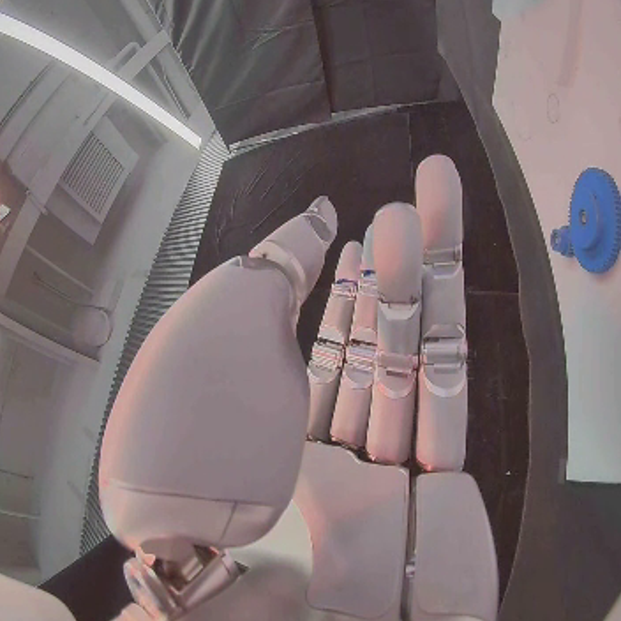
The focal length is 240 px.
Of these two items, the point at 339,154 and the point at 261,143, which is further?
the point at 261,143

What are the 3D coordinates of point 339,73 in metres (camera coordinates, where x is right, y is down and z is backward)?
(0.161, -0.888, -0.916)

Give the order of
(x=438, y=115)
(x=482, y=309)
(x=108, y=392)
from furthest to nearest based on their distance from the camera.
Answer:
(x=108, y=392)
(x=438, y=115)
(x=482, y=309)

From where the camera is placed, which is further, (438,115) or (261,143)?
(261,143)

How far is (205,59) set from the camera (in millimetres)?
871

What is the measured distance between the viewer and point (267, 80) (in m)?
0.964

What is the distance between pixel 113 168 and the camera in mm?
1197

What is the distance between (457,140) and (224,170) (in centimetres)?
124.4

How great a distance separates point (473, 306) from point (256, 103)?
4.086 ft

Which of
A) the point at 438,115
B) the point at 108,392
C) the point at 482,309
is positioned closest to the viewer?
the point at 482,309

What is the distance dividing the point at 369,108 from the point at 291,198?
1.857 ft

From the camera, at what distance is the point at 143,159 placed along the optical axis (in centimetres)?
142.2

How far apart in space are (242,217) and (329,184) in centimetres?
42.8

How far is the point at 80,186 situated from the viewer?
3.187 feet

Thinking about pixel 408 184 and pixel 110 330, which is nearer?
pixel 408 184

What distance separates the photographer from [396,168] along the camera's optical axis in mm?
857

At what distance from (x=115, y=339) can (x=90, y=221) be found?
25.76 inches

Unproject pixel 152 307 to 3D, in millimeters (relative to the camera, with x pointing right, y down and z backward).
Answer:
(-878, -8, -1152)

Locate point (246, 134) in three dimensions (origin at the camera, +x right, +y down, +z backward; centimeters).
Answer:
(-36.6, -83.7, -123.8)

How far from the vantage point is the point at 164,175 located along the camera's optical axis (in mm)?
1552

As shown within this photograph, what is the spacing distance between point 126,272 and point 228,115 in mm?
1056

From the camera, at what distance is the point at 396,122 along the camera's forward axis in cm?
93.4

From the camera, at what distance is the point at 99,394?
1109 millimetres
